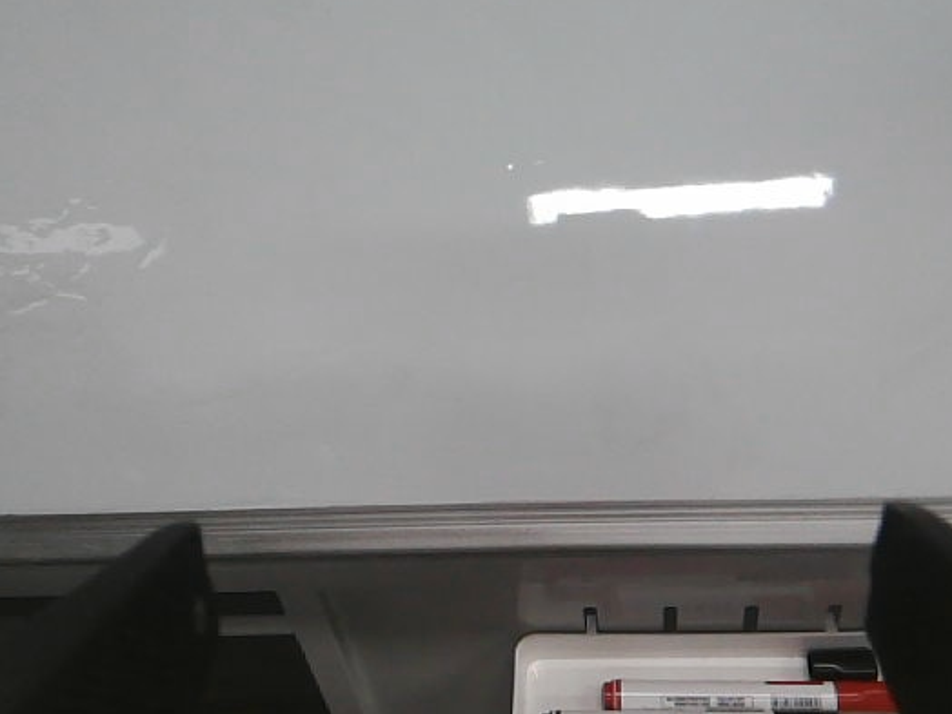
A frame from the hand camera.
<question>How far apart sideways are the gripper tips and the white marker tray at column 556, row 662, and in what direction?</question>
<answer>0.9 centimetres to the right</answer>
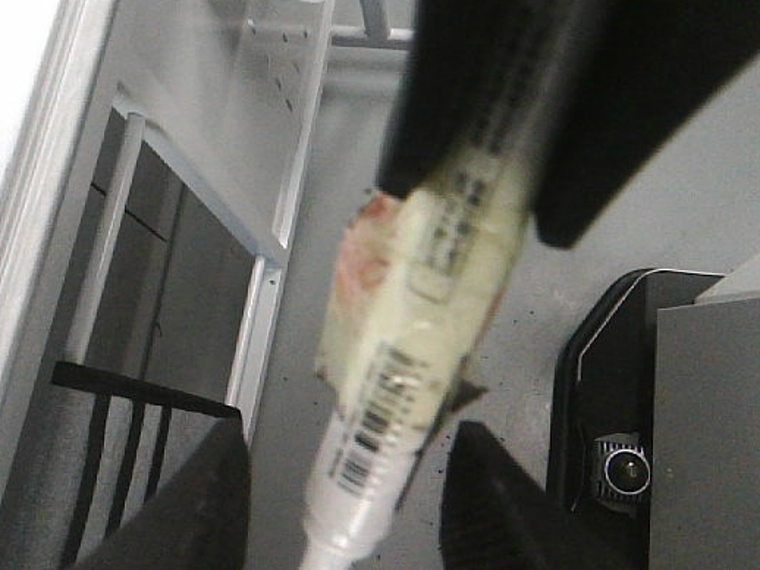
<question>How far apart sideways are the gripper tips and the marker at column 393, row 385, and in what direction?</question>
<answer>0.6 centimetres to the right</answer>
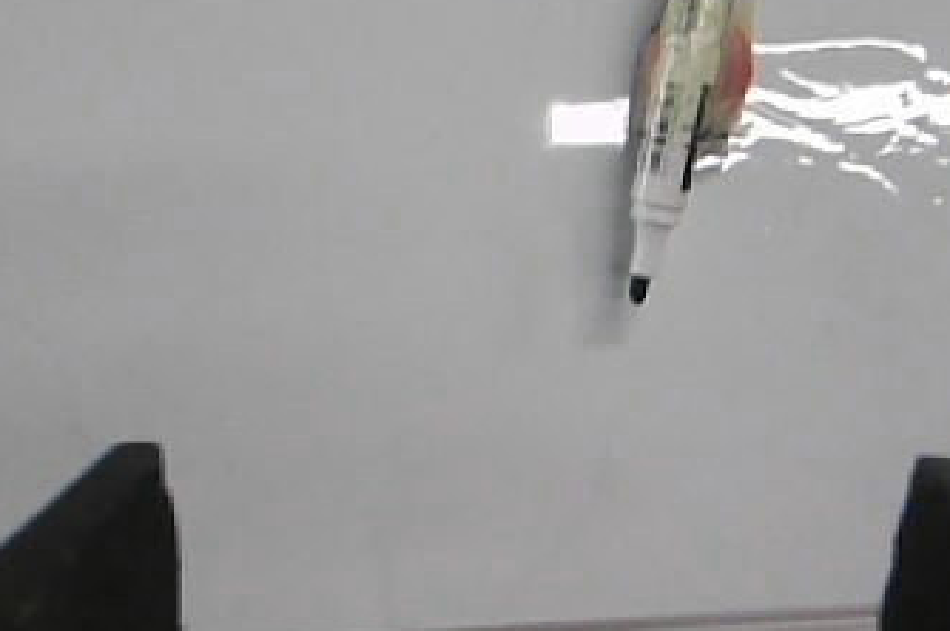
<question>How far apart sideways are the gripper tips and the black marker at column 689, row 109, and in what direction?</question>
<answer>4.2 centimetres to the right</answer>
